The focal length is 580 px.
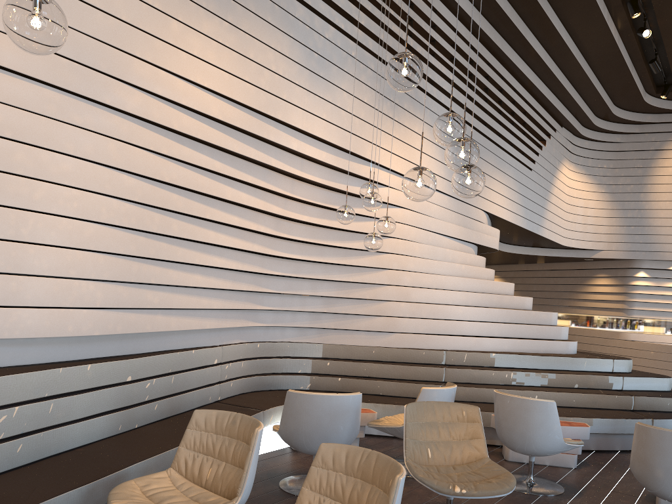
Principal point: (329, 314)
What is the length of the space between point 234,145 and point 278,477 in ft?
8.63

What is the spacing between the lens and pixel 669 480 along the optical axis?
355cm

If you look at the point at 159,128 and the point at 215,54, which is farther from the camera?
the point at 215,54

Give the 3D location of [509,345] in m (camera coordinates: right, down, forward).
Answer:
(2.21, 0.38, 7.09)

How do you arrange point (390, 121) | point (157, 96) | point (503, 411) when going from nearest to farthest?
point (157, 96) → point (503, 411) → point (390, 121)

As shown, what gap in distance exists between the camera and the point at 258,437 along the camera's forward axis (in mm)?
2861

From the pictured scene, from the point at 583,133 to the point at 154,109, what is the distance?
10922 millimetres

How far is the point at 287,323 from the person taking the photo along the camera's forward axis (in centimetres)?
633

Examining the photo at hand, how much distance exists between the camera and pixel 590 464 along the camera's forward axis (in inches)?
219

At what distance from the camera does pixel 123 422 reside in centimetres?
405

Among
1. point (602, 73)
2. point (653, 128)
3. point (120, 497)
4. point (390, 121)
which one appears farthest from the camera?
point (653, 128)

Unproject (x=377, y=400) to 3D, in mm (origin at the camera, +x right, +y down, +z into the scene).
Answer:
(508, 916, 6158)

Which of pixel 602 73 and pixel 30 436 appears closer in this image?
pixel 30 436

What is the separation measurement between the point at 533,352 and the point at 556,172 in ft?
19.0

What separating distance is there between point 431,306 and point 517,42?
15.2 feet

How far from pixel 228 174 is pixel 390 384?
3.02m

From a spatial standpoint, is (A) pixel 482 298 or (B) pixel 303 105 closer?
(B) pixel 303 105

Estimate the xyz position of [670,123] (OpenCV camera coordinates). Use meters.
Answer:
(7.20, -4.04, 12.21)

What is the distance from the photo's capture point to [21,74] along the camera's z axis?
3.15 metres

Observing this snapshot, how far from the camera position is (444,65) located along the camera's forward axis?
24.4 ft

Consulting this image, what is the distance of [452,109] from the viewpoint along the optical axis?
750 cm

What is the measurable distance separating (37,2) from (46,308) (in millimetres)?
2289

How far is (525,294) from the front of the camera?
52.0 ft
